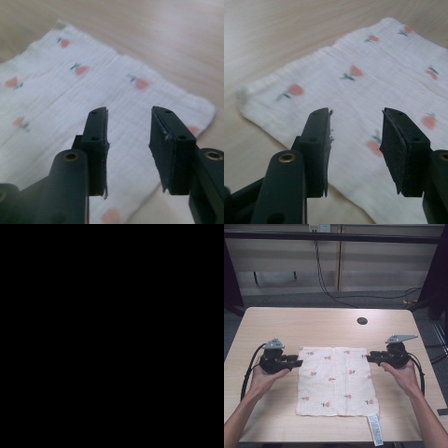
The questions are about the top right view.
Give the depth of the spot at pixel (352, 70) relative to the camera.
(a) 116 mm (b) 237 mm

b

Give the depth of the cloth at (419, 93) relative to the camera.
(a) 438 mm (b) 235 mm

b

Give the depth of the spot at pixel (317, 62) relative to the camera.
(a) 845 mm (b) 234 mm (c) 123 mm (d) 445 mm

b

